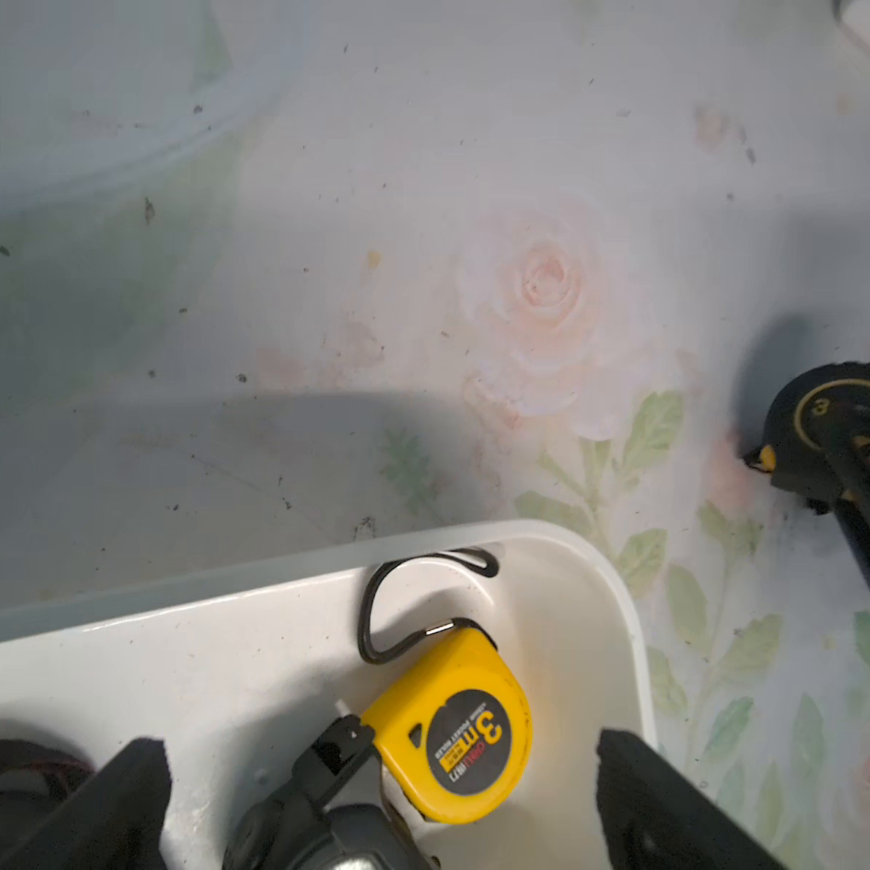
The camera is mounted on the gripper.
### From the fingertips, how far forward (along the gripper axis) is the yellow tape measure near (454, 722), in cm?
Approximately 5.8 centimetres.

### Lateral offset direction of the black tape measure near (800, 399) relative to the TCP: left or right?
Pretty sure it's right.

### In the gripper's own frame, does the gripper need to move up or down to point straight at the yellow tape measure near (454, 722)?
Move down.

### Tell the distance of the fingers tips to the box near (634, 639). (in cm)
About 10.7 centimetres.

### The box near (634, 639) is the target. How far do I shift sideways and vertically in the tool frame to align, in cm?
Shift 8.4 centimetres right and 3.3 centimetres down.

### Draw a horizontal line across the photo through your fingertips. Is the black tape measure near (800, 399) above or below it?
In the photo, the black tape measure near (800, 399) is above the fingertips.

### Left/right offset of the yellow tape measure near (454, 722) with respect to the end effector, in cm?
I'd say 2.8 centimetres right.

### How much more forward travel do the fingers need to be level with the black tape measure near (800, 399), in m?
0.163 metres.

